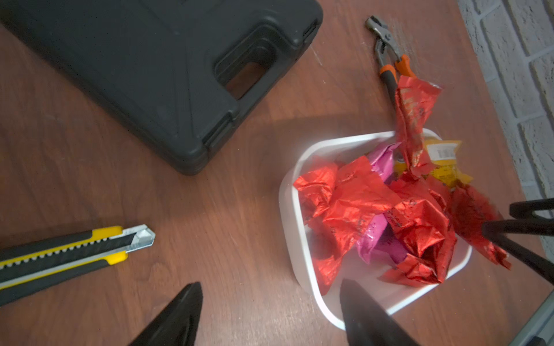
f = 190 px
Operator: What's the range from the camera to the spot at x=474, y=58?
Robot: around 473 mm
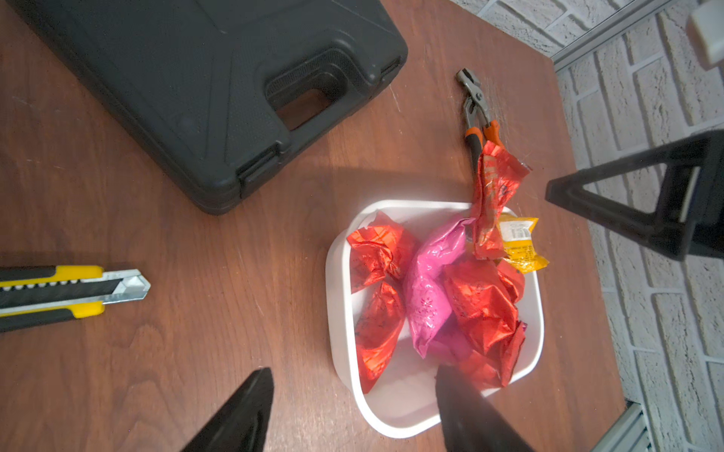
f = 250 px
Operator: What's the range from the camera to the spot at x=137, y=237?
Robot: around 177 mm
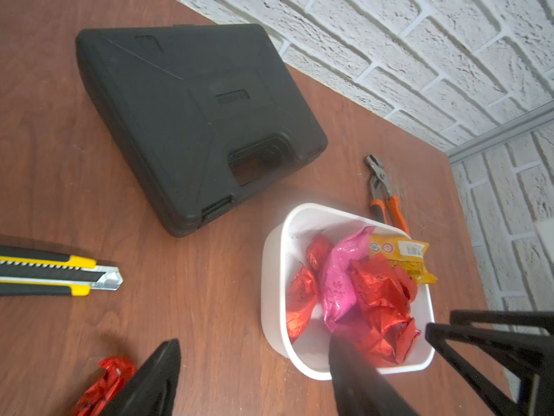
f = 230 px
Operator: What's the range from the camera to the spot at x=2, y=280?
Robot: around 155 mm
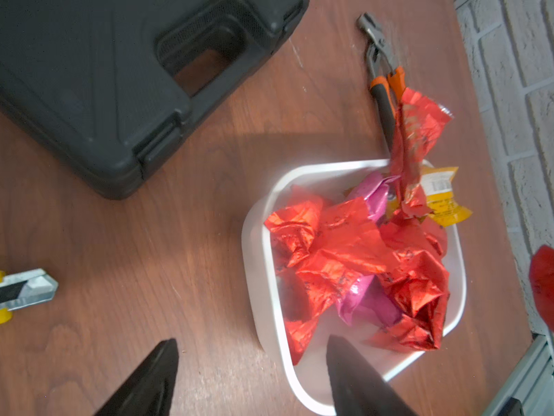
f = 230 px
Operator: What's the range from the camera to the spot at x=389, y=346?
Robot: around 207 mm
